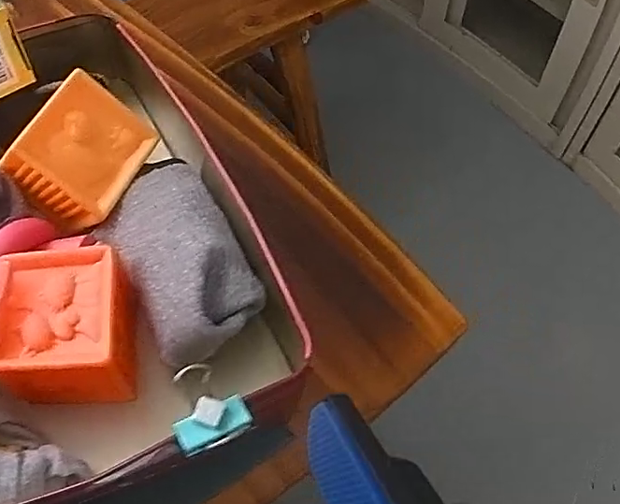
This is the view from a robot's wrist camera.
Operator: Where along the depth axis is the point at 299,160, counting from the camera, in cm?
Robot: 32.6 cm
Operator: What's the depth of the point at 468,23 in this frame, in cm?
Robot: 139.3 cm
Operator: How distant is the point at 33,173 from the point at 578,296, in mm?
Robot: 1185 mm
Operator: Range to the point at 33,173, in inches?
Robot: 9.0 in
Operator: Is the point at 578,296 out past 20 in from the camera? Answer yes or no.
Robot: yes
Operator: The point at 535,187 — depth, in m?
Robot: 1.286 m
